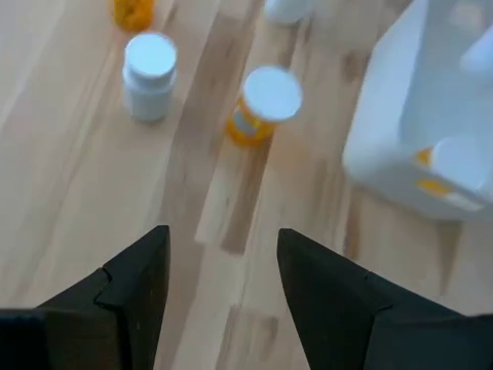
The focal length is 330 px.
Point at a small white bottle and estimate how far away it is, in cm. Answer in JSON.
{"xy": [151, 56], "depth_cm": 23.5}
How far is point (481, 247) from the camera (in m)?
0.326
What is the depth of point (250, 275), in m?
0.279
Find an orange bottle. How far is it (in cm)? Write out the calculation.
Pixel: (126, 20)
Endpoints: (112, 15), (152, 15)
Span in pixels = 152 - 112 = 40 px
Real span: about 3.7 cm
Depth = focal length * real span / span in pixels = 330 * 3.7 / 40 = 30.5 cm
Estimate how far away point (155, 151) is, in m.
0.292
